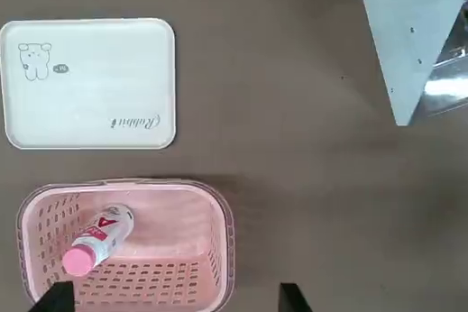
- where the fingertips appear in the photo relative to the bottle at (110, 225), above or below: below
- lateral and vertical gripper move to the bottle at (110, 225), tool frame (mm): 132 left, then 77 down
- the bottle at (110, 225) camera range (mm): 540
